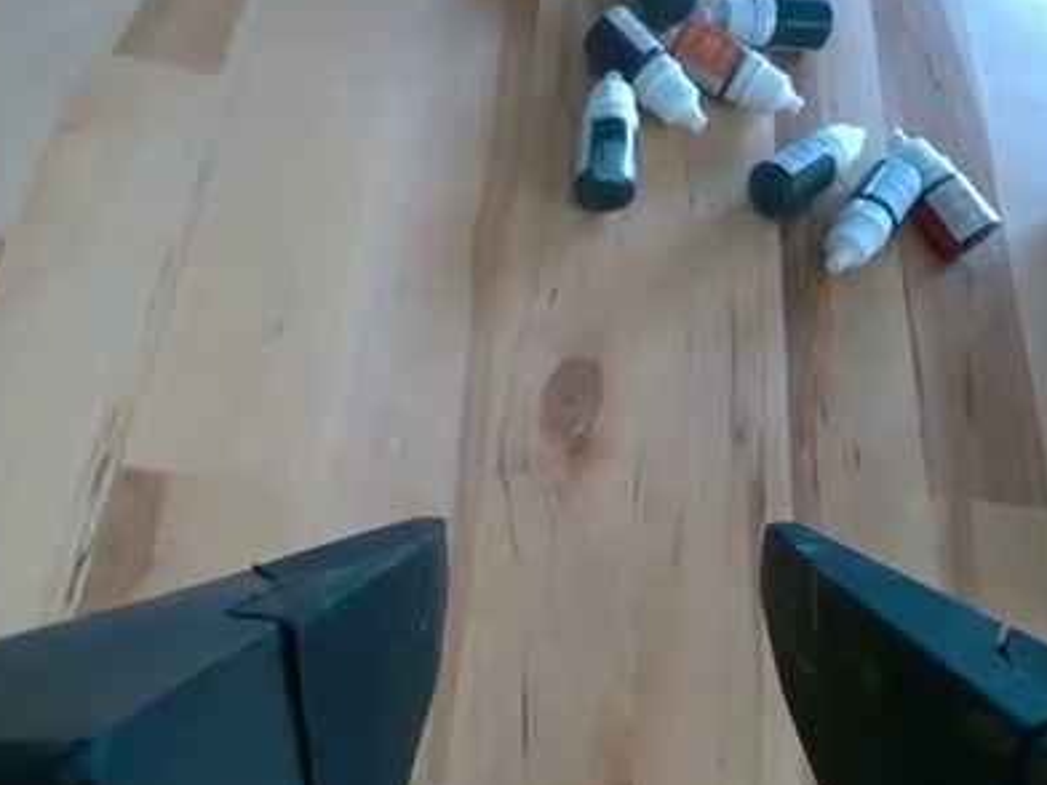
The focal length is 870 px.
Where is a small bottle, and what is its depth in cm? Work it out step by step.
Pixel: (620, 46)
Edge pixels: (595, 24), (701, 129)
Size in pixels = sqrt((701 - 595)^2 + (129 - 24)^2) = 149 px
True size ≈ 4.9 cm
Depth = focal length * true size / size in pixels = 870 * 4.9 / 149 = 28.6 cm
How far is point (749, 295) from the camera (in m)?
0.270
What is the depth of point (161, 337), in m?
0.223
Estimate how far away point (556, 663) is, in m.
0.211
